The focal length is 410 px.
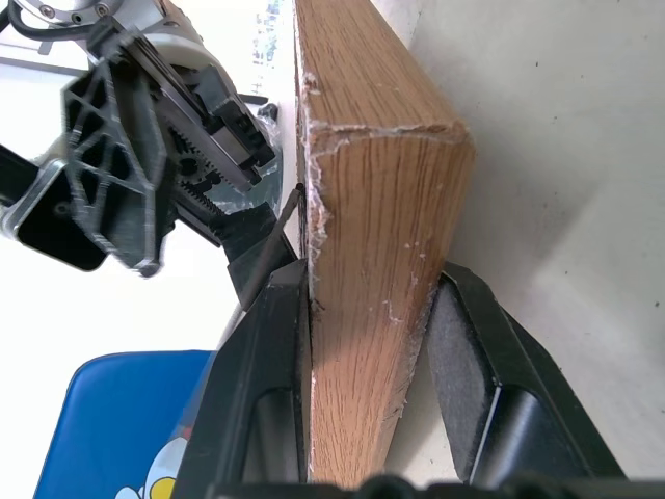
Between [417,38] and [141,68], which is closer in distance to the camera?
[141,68]

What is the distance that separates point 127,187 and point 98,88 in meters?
0.034

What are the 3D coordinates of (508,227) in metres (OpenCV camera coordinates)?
(0.042, -0.006, 0.098)

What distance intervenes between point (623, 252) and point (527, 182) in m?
0.028

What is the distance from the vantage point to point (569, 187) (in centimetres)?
8.6

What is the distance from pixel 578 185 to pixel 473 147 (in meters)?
0.032

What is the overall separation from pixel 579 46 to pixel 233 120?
11.8cm

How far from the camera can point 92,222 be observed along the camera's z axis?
4.06 inches

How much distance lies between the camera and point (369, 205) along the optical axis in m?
0.070

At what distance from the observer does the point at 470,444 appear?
7.1 centimetres

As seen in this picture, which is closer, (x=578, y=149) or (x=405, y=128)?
(x=405, y=128)

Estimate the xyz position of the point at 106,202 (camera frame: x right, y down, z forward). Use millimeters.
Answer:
(-58, -13, 104)

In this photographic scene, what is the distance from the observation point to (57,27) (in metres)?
0.181

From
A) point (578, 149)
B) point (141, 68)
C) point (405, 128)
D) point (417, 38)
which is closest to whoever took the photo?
point (405, 128)

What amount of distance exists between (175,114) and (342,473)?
0.149 m

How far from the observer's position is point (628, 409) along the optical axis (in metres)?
0.073

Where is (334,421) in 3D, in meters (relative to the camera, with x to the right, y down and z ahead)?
(0.000, 0.052, 0.125)

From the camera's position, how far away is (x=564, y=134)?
0.089 m

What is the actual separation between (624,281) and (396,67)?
2.43 inches

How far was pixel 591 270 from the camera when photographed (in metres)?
0.080

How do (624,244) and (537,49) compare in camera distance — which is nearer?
(624,244)

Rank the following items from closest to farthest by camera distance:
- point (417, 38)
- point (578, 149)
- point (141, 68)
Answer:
point (578, 149) → point (141, 68) → point (417, 38)

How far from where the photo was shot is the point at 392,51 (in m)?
0.097
